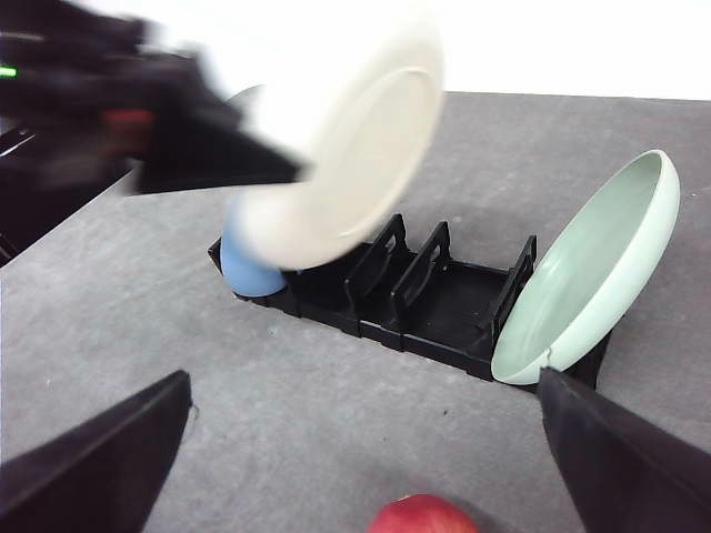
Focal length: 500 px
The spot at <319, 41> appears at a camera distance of 26.2 cm.
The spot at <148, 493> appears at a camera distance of 10.0 cm.
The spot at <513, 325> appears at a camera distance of 43.2 cm.
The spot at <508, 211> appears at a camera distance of 58.5 cm.
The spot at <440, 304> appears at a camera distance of 50.1 cm.
